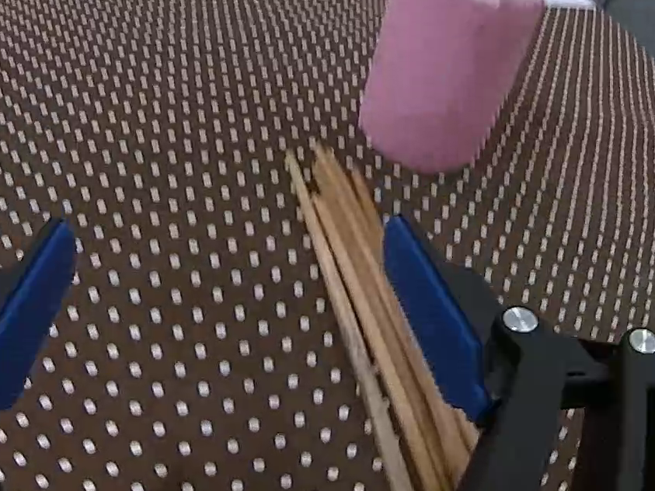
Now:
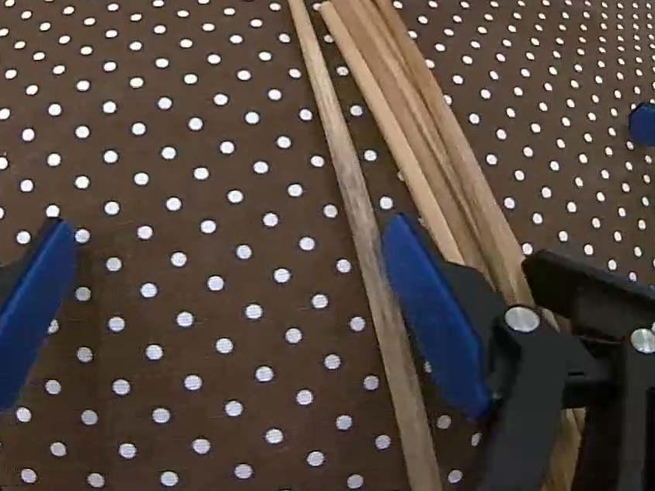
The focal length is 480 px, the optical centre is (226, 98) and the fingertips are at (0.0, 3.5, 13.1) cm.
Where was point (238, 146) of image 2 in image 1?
[249, 316]
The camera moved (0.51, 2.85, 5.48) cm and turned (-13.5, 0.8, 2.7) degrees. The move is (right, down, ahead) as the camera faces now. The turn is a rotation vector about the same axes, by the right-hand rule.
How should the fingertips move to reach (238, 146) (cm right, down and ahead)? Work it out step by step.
Same point in image 1: (249, 316)
Lens distortion: too large to triangulate
Depth by eye: about 13.9 cm
Right of the camera = (x - centre x) * depth / focal length = (238 - 226) * 13.9 / 480 = 0.3 cm
Down from the camera = (y - centre y) * depth / focal length = (146 - 98) * 13.9 / 480 = 1.4 cm
Offset = (right, down, depth) - fingertips = (0.3, 1.4, 13.9) - (0.0, 3.5, 13.1) = (0.3, -2.1, 0.8) cm
Would closing now pinch that exact spot? maybe
